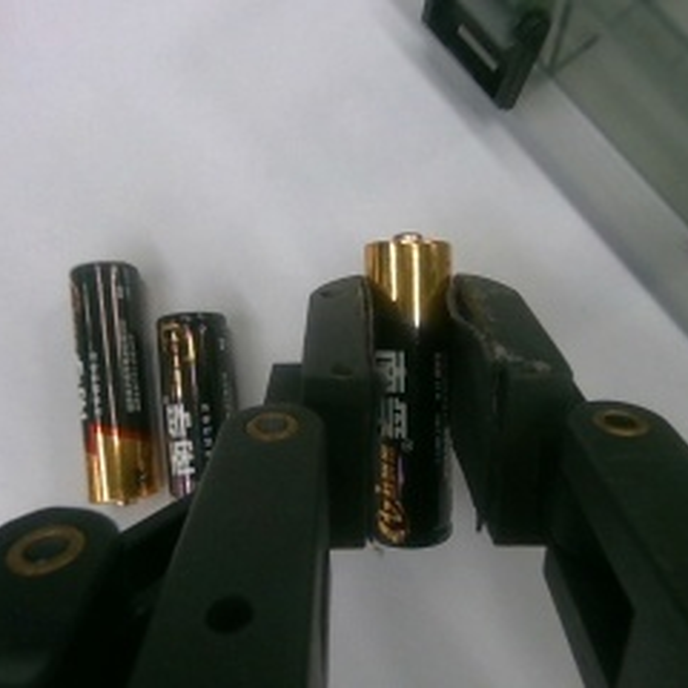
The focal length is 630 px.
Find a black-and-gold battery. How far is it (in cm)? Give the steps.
Pixel: (408, 262)
Opposite edges: (408, 236), (408, 546)
Size in pixels = 546 - 236 = 310 px
Actual size ~ 4.8 cm
Distance from the camera = focal length * actual size / size in pixels = 630 * 4.8 / 310 = 9.8 cm
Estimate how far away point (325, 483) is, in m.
0.07
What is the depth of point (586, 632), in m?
0.07
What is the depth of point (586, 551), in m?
0.07
